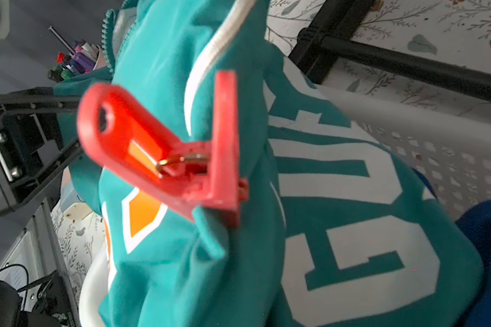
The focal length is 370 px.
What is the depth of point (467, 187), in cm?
22.3
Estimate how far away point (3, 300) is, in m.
0.444
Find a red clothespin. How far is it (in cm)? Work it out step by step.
Position in the image: (183, 172)
Opposite edges: (96, 162), (239, 148)
Apparent size = sqrt((239 - 96)^2 + (162 - 148)^2) = 144 px
Actual size: about 2.9 cm
Distance = focal length * actual size / apparent size = 370 * 2.9 / 144 = 7.5 cm
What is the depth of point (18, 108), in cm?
22.1
